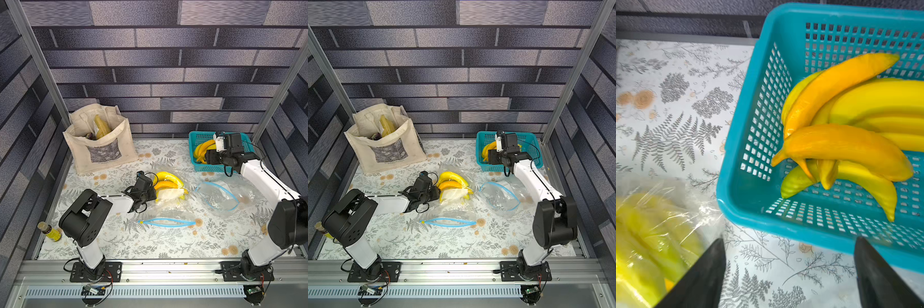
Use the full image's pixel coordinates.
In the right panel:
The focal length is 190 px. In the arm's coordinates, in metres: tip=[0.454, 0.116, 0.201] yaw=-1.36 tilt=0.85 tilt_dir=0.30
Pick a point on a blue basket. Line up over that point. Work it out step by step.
Blue basket: at (895, 16)
Going straight down, the gripper lands at: (796, 236)
Error right in the image ≈ 0.124 m
Error up in the image ≈ 0.232 m
Image right, in the arm's axes = (cos(yaw), sin(yaw)) = (cos(-1.36), sin(-1.36)) = (0.209, -0.978)
Image up, in the arm's axes = (-sin(yaw), cos(yaw)) = (0.978, 0.209)
Move = error right · image right + error up · image up = 0.124 · (0.209, -0.978) + 0.232 · (0.978, 0.209) = (0.253, -0.073) m
New position = tip + move = (0.454, 0.116) + (0.253, -0.073) = (0.707, 0.043) m
Length of the move = √(0.253² + (-0.073)²) = 0.263 m
Lined up before the move (within 0.02 m)? 0.263 ≥ 0.02, so no
